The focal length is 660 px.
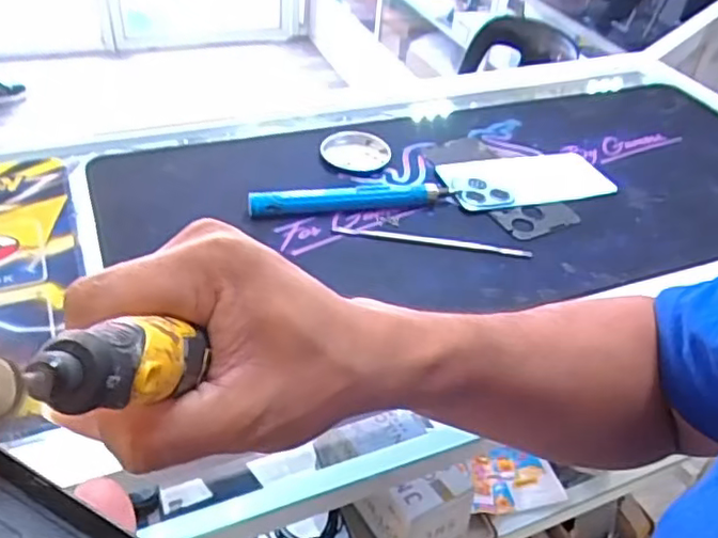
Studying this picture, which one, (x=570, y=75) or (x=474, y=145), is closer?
(x=474, y=145)

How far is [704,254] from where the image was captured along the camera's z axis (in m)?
0.548

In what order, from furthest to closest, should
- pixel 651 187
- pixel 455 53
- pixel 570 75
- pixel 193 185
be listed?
1. pixel 455 53
2. pixel 570 75
3. pixel 651 187
4. pixel 193 185

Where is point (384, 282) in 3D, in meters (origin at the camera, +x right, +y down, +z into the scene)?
(0.019, 0.010, 0.496)

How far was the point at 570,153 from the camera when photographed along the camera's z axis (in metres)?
0.654

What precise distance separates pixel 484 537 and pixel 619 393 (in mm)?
545

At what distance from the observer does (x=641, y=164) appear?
67.1cm

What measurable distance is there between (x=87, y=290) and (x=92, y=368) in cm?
5.6

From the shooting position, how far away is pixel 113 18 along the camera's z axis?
250.6 cm

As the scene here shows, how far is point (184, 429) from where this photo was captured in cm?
20.3

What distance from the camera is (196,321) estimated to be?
21.8 cm

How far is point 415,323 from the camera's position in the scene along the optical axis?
0.937 ft

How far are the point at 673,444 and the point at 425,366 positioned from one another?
0.674ft

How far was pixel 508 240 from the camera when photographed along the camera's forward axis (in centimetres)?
54.6

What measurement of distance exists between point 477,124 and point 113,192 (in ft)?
1.229

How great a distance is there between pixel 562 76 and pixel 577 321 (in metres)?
0.543

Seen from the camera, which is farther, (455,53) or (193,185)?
(455,53)

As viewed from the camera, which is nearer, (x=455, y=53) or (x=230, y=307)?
(x=230, y=307)

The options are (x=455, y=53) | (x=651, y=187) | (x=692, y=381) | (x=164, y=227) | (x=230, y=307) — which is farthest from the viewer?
(x=455, y=53)

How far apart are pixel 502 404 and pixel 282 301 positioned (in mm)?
142

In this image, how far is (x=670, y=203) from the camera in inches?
24.08

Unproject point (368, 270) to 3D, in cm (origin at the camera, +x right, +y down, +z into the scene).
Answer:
(0.7, 0.1, 50.3)

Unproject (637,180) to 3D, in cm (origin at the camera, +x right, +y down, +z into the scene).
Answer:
(26.9, -8.5, 63.8)
